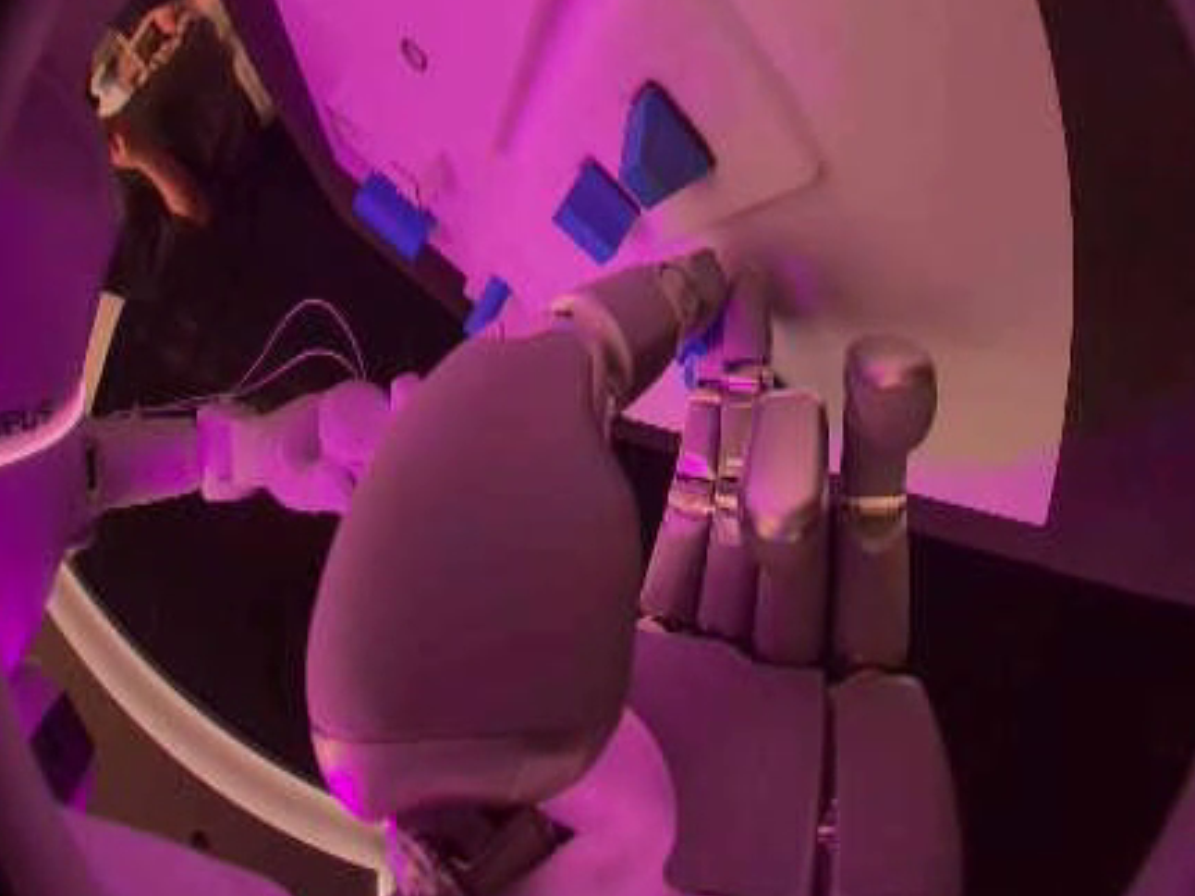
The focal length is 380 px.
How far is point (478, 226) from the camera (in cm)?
20.7
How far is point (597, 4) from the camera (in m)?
0.068
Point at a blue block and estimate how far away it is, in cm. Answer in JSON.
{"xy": [666, 153], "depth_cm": 7.8}
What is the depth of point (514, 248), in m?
0.204
